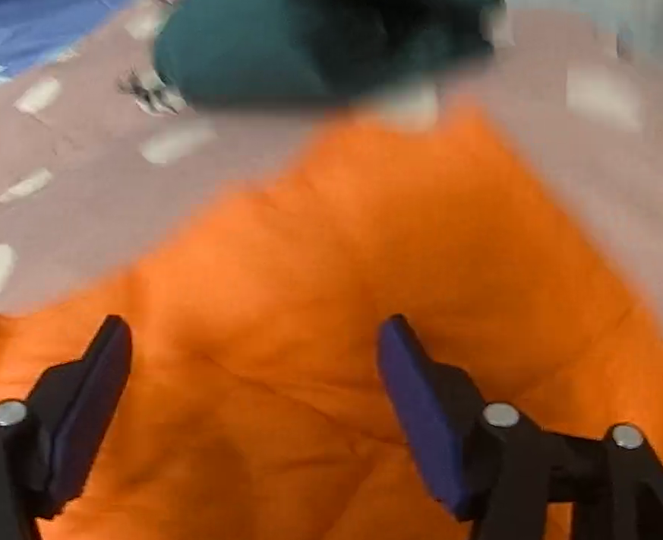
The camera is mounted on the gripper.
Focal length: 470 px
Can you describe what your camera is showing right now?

My open gripper is over a bright orange cloth lying on a patterned pinkish surface, with a dark teal item at the top and some blue in the top left corner.

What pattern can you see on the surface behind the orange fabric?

It is a dusty pinkish-brown with scattered pale, whitish patches.

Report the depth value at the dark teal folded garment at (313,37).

The z-distance from the camera to the dark teal folded garment at (313,37) is 0.290 m.

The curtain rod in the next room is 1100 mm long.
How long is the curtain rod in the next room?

1100 mm.

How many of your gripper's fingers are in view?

Two fingers.

